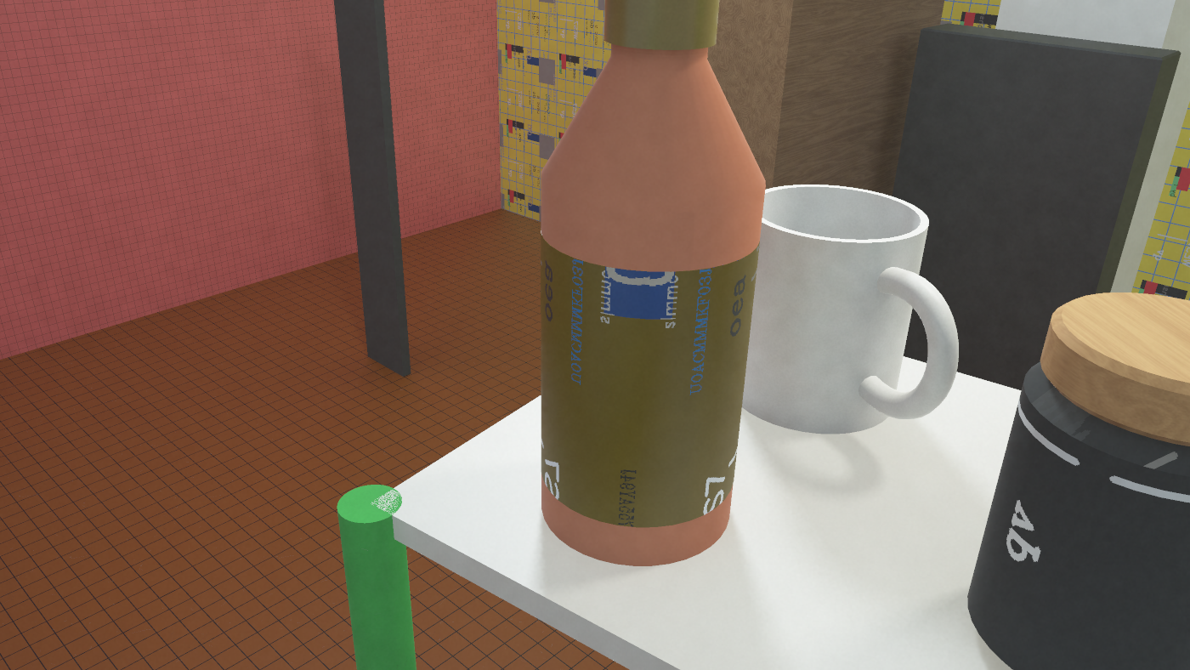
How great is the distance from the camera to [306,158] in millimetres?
3797

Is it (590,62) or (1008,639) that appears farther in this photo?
(590,62)

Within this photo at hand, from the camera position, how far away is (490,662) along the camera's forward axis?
78.52 inches

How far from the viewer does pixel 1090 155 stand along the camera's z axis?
1.819 m

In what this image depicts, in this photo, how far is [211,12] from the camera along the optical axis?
332.3cm

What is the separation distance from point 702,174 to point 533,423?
15.2 centimetres

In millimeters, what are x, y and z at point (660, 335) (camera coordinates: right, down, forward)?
(18, 0, 251)

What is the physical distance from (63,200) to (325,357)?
102.6cm

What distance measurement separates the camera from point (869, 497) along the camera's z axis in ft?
1.052

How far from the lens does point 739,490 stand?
32.3 centimetres

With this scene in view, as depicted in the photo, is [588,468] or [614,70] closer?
[614,70]

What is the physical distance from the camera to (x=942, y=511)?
1.033ft

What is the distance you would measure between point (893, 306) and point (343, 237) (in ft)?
12.906

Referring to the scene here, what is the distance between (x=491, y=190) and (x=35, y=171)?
2075mm

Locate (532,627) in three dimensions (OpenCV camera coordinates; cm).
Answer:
(-14.2, 66.2, 209.2)

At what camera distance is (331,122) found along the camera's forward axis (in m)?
3.834

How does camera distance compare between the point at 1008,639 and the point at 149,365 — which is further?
the point at 149,365
